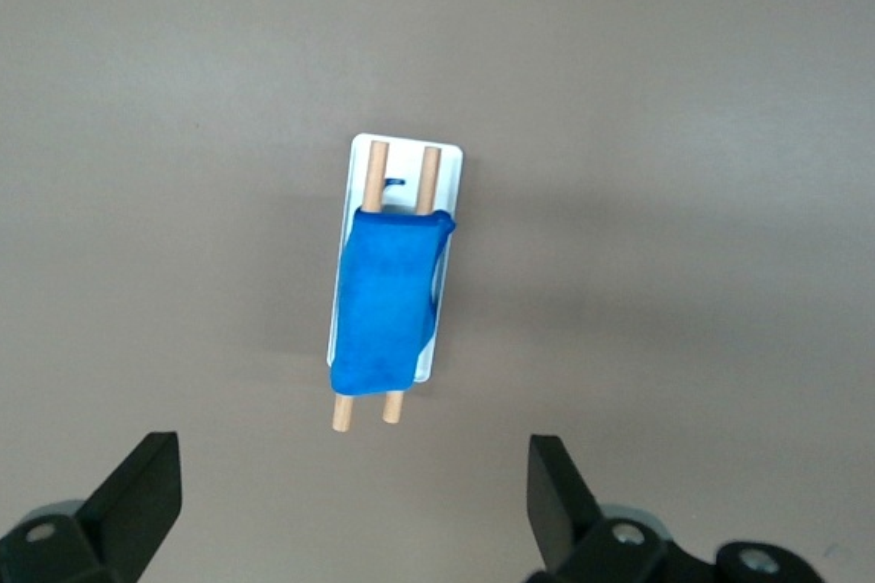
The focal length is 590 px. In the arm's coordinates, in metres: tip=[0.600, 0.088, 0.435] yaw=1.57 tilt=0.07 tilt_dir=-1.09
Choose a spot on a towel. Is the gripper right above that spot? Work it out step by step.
Towel: pixel (387, 302)
Where the gripper would land: (402, 278)
Error right in the image ≈ -0.012 m
Error up in the image ≈ -0.019 m
Image right, in the arm's axes = (cos(yaw), sin(yaw)) = (cos(1.57), sin(1.57)) = (0.001, 1.000)
Image up, in the arm's axes = (-sin(yaw), cos(yaw)) = (-1.000, 0.001)
Move = error right × image right + error up × image up = -0.012 × (0.001, 1.000) + (-0.019) × (-1.000, 0.001) = (0.019, -0.012) m
New position = tip + move = (0.600, 0.088) + (0.019, -0.012) = (0.619, 0.076) m
Length of the move = √(0.019² + (-0.012)²) = 0.022 m
Lined up (within 0.02 m)? 0.022 ≥ 0.02, so no
